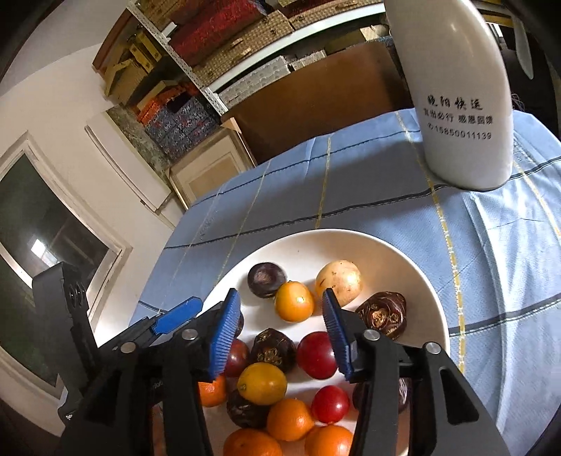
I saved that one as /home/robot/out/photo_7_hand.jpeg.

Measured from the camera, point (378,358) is 65 millimeters away.
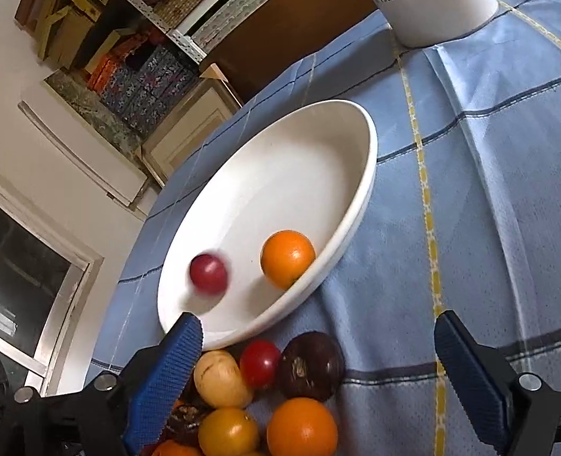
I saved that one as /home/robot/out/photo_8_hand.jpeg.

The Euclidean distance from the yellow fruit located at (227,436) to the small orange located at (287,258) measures 112 millimeters.
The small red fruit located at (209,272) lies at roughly 266 millimeters from the camera.
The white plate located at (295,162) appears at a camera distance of 328 millimeters.
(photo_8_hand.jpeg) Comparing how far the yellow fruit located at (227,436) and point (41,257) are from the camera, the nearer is the yellow fruit located at (227,436).
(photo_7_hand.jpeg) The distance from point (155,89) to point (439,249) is 1628 millimeters.
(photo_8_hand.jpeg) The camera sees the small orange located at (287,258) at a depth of 194 millimeters.
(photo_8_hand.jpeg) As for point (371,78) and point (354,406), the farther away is point (371,78).
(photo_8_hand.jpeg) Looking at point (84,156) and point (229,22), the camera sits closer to point (229,22).
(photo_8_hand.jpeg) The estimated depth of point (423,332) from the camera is 143 millimeters.
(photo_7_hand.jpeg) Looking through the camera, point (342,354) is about 77 millimeters away.
